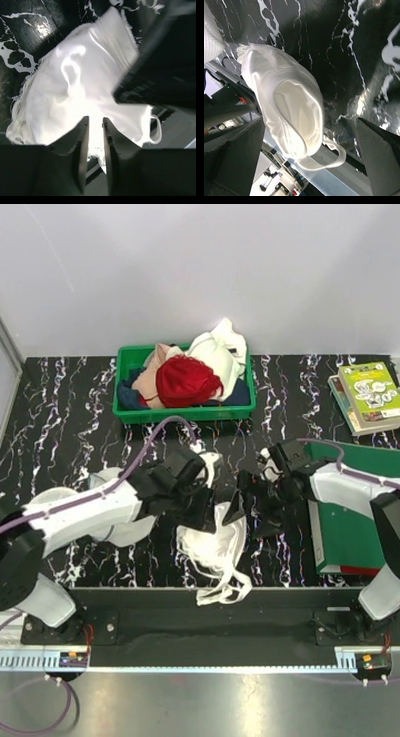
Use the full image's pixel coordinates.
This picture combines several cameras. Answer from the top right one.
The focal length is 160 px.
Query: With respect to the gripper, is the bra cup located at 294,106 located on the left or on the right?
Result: left
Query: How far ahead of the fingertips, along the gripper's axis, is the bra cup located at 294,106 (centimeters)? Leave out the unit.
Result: 1.2
